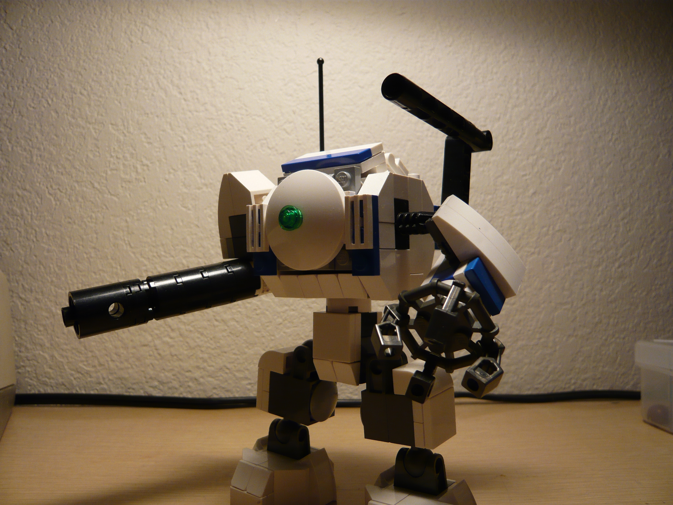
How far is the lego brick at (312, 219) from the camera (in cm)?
17.0
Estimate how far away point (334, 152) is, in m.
0.191
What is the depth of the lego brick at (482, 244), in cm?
16.3
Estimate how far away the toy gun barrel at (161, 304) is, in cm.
20.1
